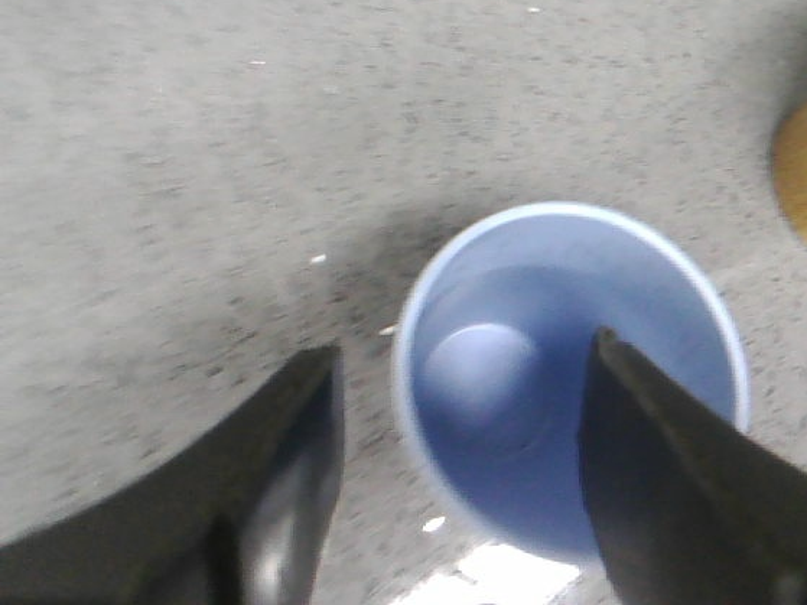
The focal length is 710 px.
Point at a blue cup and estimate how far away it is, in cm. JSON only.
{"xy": [505, 309], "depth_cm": 23.9}
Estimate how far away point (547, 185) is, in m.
0.276
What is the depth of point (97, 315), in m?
0.239
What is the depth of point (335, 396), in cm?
11.0
